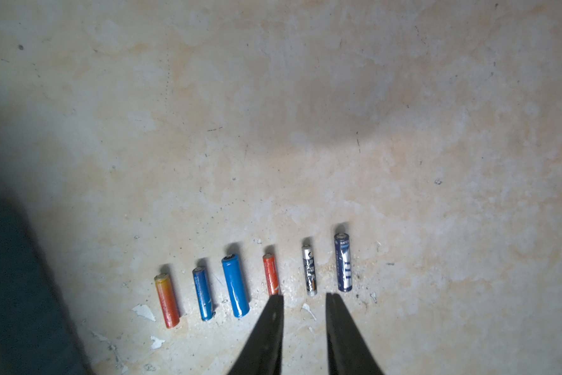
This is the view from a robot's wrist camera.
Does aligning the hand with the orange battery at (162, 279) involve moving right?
No.
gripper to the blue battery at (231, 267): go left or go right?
Left for the blue battery at (231, 267).
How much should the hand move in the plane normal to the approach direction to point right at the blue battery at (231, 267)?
To center the blue battery at (231, 267) on the tool axis, the gripper moves 54 mm to the left and 48 mm down.
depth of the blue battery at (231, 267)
Approximately 177 mm.
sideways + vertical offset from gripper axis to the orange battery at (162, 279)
The gripper should go 111 mm to the left and 55 mm down.
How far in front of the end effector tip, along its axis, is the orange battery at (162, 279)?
About 61 mm along the axis.
